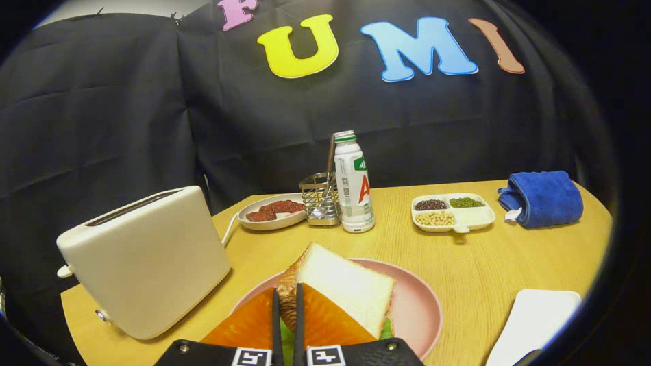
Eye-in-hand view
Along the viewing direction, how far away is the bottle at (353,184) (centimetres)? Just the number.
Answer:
37.8
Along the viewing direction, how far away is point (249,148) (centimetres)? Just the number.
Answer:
79.3
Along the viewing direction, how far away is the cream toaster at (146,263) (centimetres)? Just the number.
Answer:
16.5
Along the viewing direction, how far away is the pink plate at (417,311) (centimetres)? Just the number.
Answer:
16.1
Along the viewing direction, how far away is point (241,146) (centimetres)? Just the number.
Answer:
79.8
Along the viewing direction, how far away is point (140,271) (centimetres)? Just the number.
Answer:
15.4
